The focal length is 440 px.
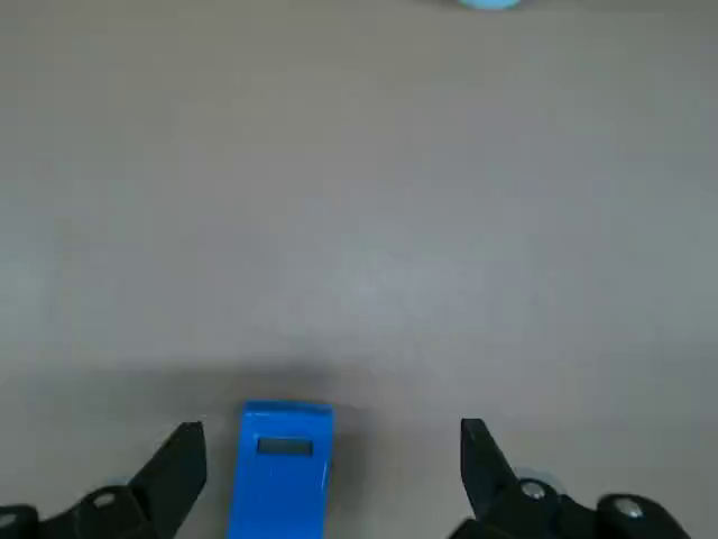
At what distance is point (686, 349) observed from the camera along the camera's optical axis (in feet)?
0.965

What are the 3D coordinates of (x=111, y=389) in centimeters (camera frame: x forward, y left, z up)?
(26.6, 15.3, -7.3)

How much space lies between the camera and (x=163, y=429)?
265 millimetres

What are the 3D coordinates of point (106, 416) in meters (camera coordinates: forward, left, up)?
(0.264, 0.156, -0.088)

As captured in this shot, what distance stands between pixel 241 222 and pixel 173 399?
118mm

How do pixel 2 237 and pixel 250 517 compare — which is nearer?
pixel 250 517

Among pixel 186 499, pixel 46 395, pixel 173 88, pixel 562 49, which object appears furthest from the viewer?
pixel 562 49

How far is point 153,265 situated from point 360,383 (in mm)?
152

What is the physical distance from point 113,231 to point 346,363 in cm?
17.1

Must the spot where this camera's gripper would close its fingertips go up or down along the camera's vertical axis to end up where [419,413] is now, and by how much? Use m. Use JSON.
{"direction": "down", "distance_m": 0.036}

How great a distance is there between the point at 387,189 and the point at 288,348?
0.124 metres

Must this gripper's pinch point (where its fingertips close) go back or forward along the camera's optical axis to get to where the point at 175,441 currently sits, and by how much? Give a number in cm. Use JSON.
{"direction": "back", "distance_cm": 3.0}

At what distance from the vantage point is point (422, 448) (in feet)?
0.900

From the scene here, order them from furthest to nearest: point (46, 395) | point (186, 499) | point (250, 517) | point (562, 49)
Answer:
point (562, 49) > point (46, 395) > point (250, 517) > point (186, 499)

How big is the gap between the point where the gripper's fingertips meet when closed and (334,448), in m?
0.128

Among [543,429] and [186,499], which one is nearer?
[186,499]

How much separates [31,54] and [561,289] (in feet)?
1.272

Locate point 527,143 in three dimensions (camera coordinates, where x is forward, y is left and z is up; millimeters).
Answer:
(304, -118, 90)

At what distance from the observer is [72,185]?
0.279m

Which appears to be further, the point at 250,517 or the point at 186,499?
the point at 250,517

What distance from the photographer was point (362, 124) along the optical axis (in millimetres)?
298

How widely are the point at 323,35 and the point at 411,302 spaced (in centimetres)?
19.6

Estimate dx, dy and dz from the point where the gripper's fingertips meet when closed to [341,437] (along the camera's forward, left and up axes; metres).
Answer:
(0.116, 0.003, -0.049)

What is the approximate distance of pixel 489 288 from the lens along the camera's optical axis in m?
0.290

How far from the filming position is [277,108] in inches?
11.61

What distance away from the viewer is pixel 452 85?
30.6cm

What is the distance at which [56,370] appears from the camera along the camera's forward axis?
265 mm
